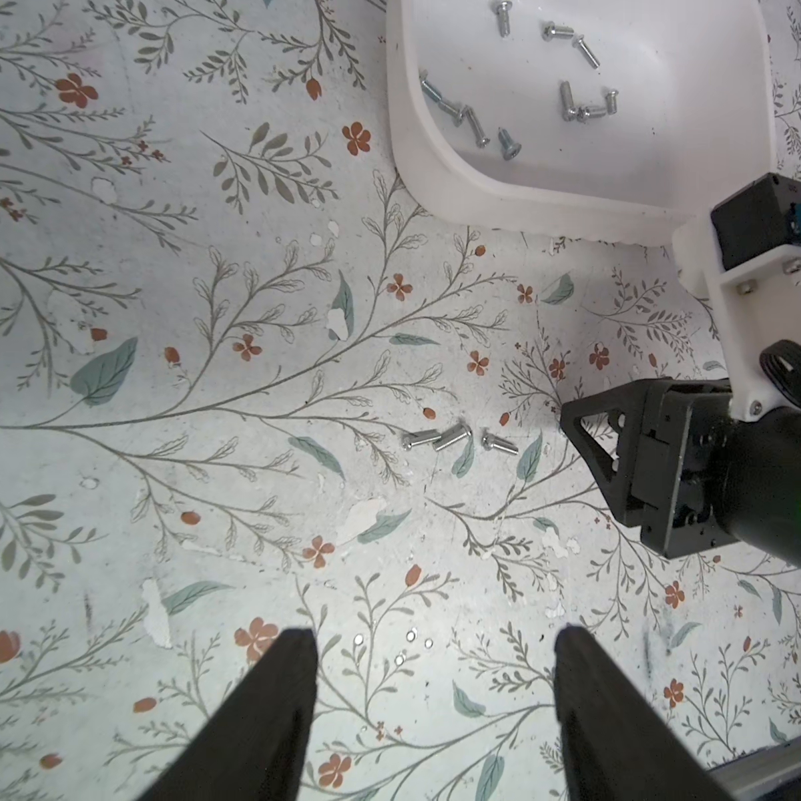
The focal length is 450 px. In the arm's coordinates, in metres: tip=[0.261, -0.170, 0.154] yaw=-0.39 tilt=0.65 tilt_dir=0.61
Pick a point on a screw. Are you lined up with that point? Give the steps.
Screw: at (493, 443)
Going straight down, the gripper lands at: (334, 520)
Gap right in the image ≈ 0.090 m
Gap up in the image ≈ 0.036 m
Image right, in the arm's axes = (cos(yaw), sin(yaw)) = (cos(-0.39), sin(-0.39)) = (0.925, -0.380)
Image up, in the arm's axes = (-sin(yaw), cos(yaw)) = (0.380, 0.925)
Move = gap right × image right + gap up × image up = 0.090 × (0.925, -0.380) + 0.036 × (0.380, 0.925) = (0.097, -0.001) m
Target = tip + move = (0.261, -0.170) + (0.097, -0.001) = (0.358, -0.171) m
Distance to move = √(0.097² + (-0.001)²) = 0.097 m
Lined up (within 0.02 m)? 0.097 ≥ 0.02, so no
